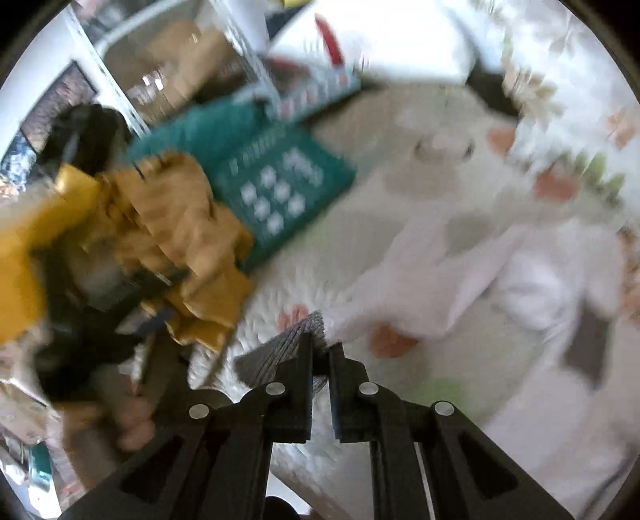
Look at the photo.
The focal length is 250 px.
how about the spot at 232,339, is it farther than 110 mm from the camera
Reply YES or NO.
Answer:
YES
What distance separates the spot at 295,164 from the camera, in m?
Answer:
In camera coordinates, the spot at 295,164 has a depth of 0.323 m.
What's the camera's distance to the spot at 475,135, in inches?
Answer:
The distance from the camera to the spot at 475,135 is 11.1 in.
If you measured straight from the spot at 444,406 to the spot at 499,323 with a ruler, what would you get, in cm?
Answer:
The spot at 499,323 lies at a distance from the spot at 444,406 of about 14.3 cm.
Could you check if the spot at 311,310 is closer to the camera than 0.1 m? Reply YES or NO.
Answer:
NO
